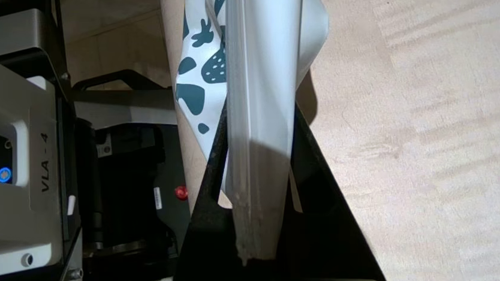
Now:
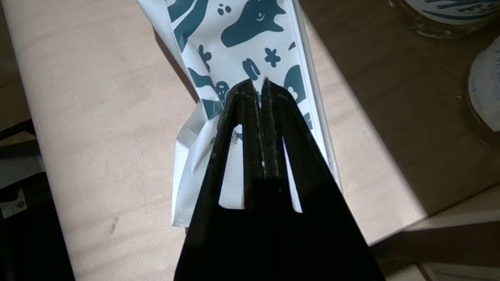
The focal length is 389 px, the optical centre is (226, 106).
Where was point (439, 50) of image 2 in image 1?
out of view
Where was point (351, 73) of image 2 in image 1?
out of view
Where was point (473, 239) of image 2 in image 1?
out of view
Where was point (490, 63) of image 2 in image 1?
out of view
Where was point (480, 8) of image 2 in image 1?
out of view
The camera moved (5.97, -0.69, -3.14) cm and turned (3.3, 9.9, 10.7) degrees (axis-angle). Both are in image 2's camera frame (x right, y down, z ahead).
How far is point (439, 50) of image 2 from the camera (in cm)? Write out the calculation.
Same point in image 1: out of view, so can't triangulate
Depth ≈ 25.8 cm
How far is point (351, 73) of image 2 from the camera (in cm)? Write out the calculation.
Same point in image 1: out of view, so can't triangulate
Depth ≈ 25.8 cm
